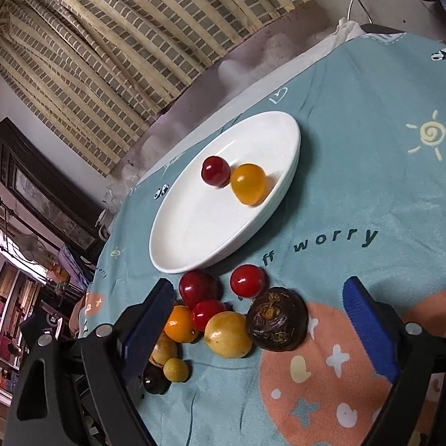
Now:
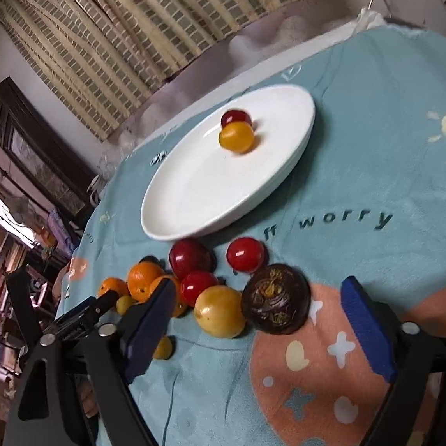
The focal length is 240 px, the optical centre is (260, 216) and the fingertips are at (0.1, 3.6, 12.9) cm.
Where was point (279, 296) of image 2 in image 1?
[277, 317]
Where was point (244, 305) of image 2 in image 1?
[248, 327]
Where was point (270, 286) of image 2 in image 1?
[269, 309]
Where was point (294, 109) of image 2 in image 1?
[281, 135]
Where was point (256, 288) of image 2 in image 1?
[257, 311]
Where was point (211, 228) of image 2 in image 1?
[215, 258]
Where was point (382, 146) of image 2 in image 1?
[365, 163]
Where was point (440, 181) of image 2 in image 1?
[421, 192]
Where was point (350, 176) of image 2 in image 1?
[338, 197]
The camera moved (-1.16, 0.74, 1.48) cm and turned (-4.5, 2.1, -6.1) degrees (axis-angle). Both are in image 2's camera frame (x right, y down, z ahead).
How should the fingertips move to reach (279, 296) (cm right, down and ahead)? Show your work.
Match in image 1: (277, 317)
Lens distortion: small
Without the rotation = (277, 317) rotated by (4.5, -2.1, 6.1) degrees = (258, 296)
Shift in x = 258 - 279 = -21 px
Pixels from centre = 258 - 260 = -2 px
Depth = (focal length * move right - pixels from centre * move ahead) / shift = (240 * (-1.16) - (-2) * 1.48) / (-21) = (-278.4 - (-2.96)) / (-21) = -275.44 / (-21) = 13.1 cm
Right of the camera: about 1.1 cm
Down from the camera: about 4.6 cm
Offset = (right, down, depth) - fingertips = (1.1, 4.6, 13.1) - (0.1, 3.6, 12.9) = (1.0, 1.0, 0.2) cm
Between the fingers? yes
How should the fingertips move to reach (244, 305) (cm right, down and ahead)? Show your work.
Match in image 1: (248, 327)
Lens distortion: too large to triangulate
Estimated depth: about 14.3 cm
Right of the camera: about -1.0 cm
Down from the camera: about 5.6 cm
Offset = (right, down, depth) - fingertips = (-1.0, 5.6, 14.3) - (0.1, 3.6, 12.9) = (-1.1, 2.0, 1.4) cm
Between the fingers? no
